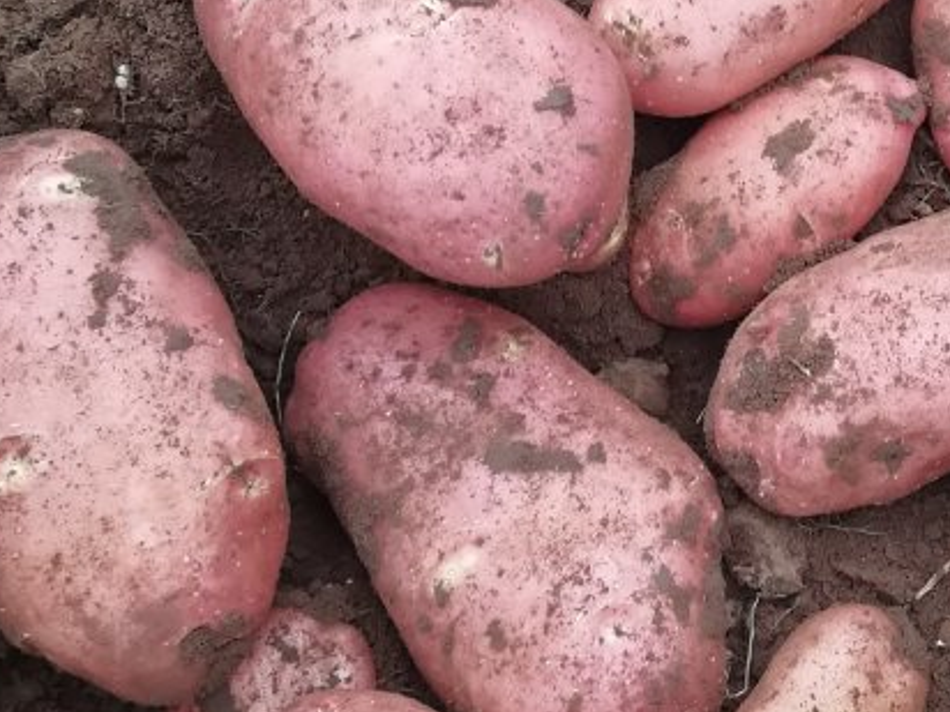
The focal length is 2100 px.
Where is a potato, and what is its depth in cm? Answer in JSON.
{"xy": [100, 420], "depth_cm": 46.1}
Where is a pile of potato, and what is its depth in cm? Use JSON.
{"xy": [805, 418], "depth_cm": 49.1}
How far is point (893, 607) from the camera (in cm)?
50.1
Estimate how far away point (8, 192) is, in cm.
48.1
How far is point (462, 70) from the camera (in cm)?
46.9
